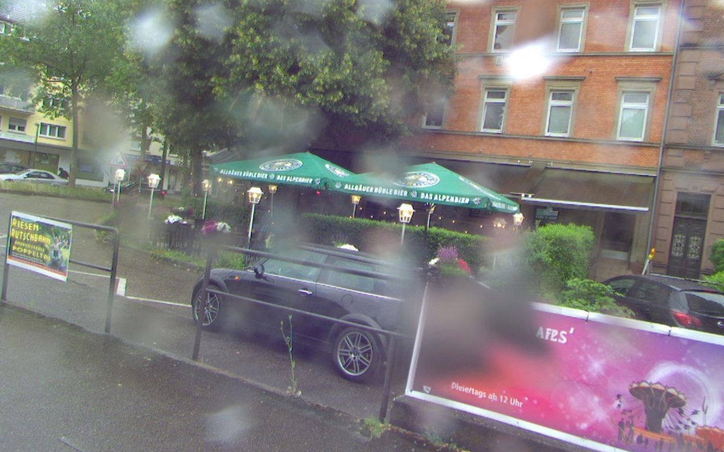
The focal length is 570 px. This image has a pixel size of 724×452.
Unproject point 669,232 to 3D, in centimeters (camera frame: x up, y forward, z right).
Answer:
(-24, 2226, 1170)

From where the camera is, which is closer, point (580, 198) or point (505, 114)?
point (580, 198)

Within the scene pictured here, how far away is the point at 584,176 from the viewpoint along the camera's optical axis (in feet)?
76.6

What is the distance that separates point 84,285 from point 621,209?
17.3m

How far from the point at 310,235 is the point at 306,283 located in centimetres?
1169

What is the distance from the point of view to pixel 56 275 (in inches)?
245

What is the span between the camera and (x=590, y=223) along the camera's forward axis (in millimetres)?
23630

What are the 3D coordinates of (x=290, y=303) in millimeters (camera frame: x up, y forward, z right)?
(-940, 7220, -905)

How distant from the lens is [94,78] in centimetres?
3662

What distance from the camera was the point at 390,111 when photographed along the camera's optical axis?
21.1 metres

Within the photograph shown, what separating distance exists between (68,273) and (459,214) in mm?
21430

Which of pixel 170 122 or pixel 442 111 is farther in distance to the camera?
pixel 442 111

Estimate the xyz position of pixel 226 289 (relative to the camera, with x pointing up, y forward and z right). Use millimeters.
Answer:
(-839, 7751, -1844)

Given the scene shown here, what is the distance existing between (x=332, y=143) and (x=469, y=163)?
7324mm

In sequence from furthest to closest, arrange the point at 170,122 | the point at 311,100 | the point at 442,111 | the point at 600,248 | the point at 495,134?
the point at 442,111
the point at 495,134
the point at 600,248
the point at 170,122
the point at 311,100

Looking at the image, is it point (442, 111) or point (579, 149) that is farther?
point (442, 111)

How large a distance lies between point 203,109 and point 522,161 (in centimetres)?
1342

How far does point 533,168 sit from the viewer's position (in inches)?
950

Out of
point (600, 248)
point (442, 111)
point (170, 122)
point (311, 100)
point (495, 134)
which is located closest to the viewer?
point (311, 100)

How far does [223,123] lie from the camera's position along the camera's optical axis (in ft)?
68.4

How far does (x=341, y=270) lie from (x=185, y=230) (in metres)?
10.7

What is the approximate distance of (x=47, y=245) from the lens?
20.8ft

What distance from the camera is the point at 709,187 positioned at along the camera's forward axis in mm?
21652
